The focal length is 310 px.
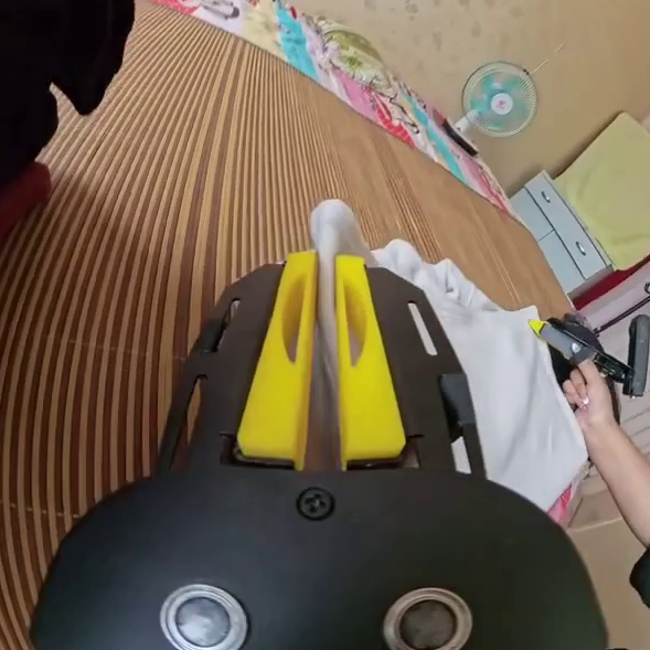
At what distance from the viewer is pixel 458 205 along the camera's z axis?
759mm

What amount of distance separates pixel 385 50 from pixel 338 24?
13.37 inches

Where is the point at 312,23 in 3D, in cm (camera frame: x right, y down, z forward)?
(-5.5, -119.1, 86.3)

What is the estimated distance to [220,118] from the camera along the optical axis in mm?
319

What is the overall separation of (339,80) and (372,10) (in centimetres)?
69.5

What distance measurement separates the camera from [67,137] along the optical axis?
7.26 inches

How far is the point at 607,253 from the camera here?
1697mm

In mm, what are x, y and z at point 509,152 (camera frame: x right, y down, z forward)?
(1351, -1181, 1776)

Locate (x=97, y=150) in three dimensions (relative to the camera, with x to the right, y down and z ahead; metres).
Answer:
(-0.205, -0.143, 0.202)

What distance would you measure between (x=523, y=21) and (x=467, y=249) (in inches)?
62.74

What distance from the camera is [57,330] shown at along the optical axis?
15.2 cm

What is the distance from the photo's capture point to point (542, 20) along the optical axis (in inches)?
34.44

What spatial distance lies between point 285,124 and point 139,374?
16.29 inches

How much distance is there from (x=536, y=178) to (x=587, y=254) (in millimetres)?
763

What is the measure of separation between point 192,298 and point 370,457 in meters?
0.194

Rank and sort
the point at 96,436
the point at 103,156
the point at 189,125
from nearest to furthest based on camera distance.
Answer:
the point at 96,436
the point at 103,156
the point at 189,125

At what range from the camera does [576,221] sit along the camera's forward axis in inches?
69.81

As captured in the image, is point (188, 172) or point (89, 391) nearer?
point (89, 391)

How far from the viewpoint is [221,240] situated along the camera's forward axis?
25.8 centimetres

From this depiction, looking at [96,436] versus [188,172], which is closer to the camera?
[96,436]

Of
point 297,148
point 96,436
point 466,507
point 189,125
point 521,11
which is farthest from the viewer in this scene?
point 521,11

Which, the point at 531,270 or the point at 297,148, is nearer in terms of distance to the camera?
the point at 297,148

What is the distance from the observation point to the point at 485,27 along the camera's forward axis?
0.962 m
